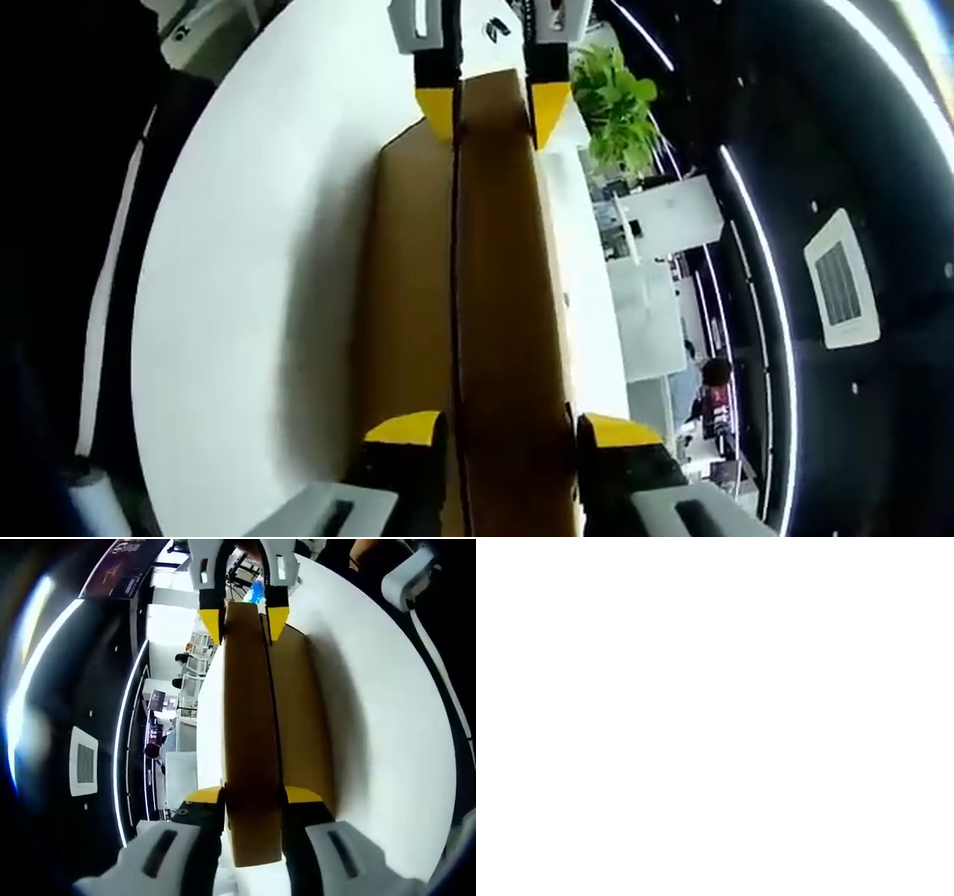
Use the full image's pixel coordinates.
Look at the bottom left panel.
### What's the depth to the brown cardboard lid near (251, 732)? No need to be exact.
The depth is 12 cm.

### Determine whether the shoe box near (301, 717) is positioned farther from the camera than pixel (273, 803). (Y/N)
Y

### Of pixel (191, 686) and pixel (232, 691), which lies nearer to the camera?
Looks like pixel (232, 691).

